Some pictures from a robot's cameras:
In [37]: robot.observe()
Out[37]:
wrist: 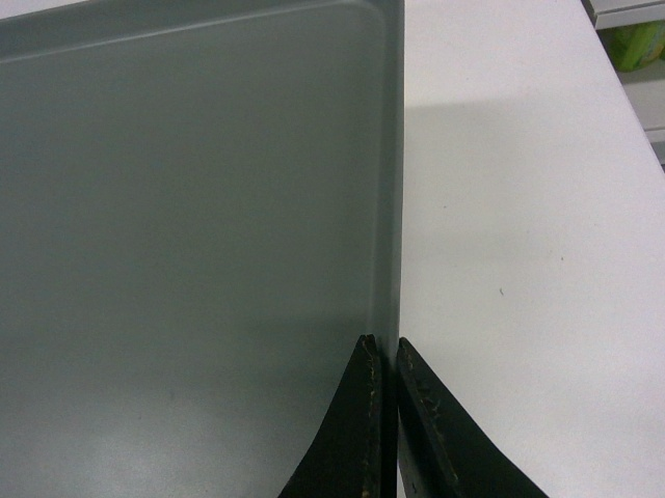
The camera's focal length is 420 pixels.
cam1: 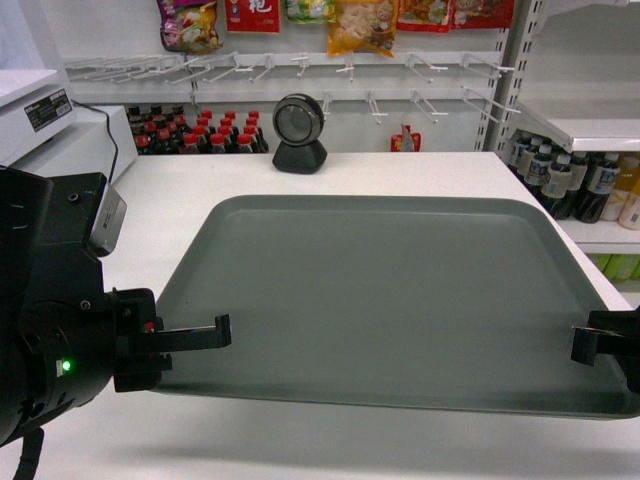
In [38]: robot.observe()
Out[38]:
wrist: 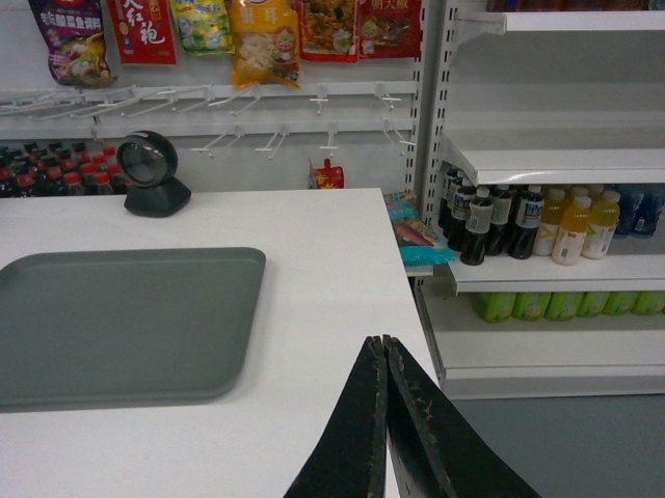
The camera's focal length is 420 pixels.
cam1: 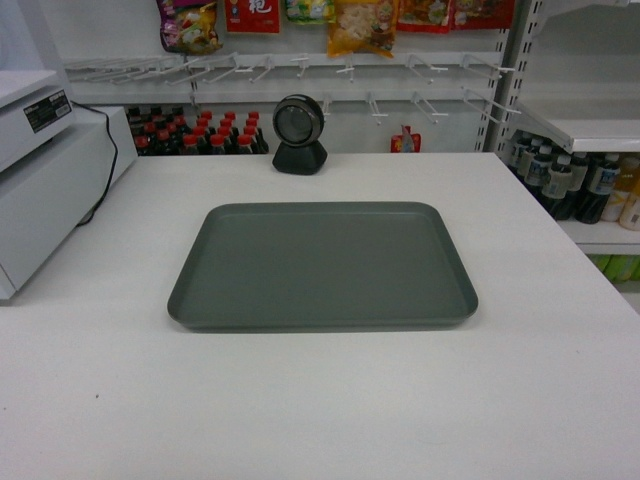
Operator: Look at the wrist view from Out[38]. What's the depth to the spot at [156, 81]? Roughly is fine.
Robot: 108 cm
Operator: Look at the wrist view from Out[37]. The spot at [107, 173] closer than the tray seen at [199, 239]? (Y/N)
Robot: N
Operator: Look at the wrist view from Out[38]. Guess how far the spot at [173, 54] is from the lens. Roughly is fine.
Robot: 102 cm
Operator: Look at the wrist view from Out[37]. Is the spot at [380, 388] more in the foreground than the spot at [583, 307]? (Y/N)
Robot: Y
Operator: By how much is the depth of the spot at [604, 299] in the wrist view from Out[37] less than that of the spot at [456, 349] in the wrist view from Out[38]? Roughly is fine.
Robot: 100 cm
